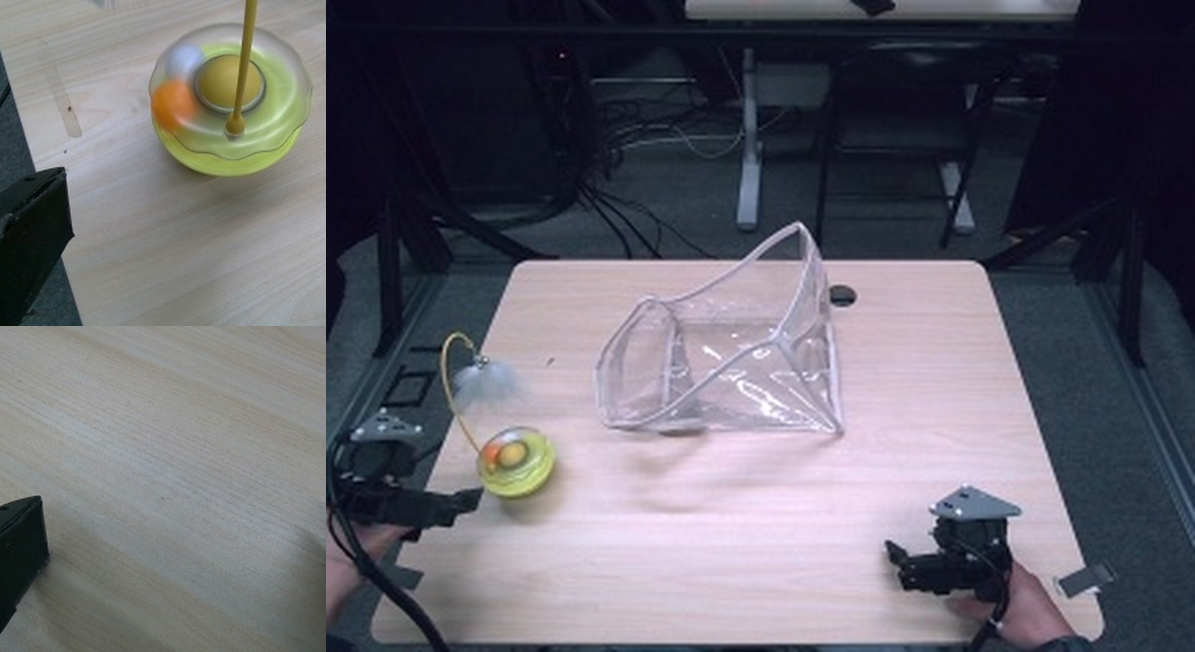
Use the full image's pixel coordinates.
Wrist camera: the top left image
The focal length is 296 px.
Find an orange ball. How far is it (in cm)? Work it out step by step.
Location: (171, 103)
Opposite edges: (155, 116), (190, 93)
Size in pixels = sqrt((190 - 155)^2 + (116 - 93)^2) = 42 px
Real size ≈ 2.2 cm
Depth = focal length * real size / size in pixels = 296 * 2.2 / 42 = 15.5 cm
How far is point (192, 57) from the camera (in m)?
0.161
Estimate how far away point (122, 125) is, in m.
0.208
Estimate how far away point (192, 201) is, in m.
0.194
